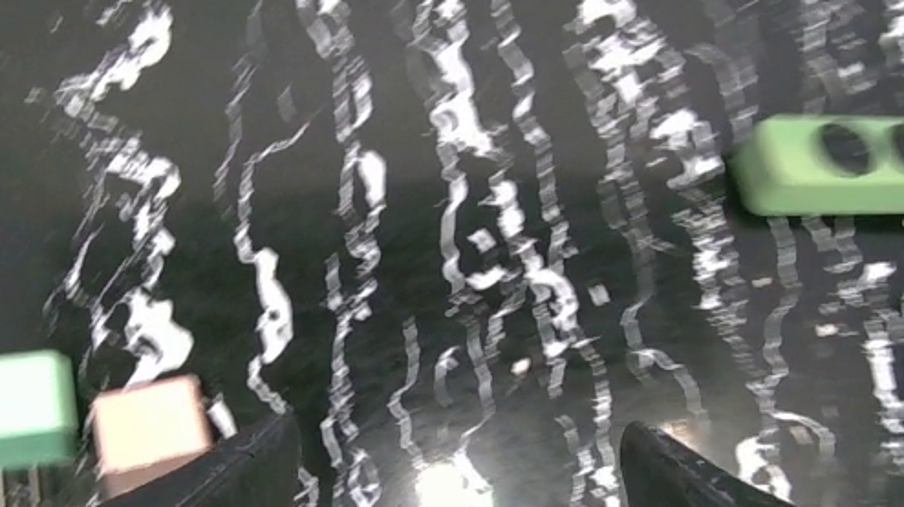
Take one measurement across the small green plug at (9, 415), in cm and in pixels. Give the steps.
Physical size ~ 4.6 cm
Edge pixels: (3, 356), (16, 468)
Size in pixels = sqrt((16 - 3)**2 + (468 - 356)**2) = 113 px
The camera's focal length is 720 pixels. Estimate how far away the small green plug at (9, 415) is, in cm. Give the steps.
Distance from the camera = focal length * physical size / size in pixels = 720 * 4.6 / 113 = 29.3 cm
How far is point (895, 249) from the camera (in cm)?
43.9
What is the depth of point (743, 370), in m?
0.398
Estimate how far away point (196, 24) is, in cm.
35.4
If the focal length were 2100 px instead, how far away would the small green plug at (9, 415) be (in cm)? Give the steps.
Distance from the camera = focal length * physical size / size in pixels = 2100 * 4.6 / 113 = 85.5 cm
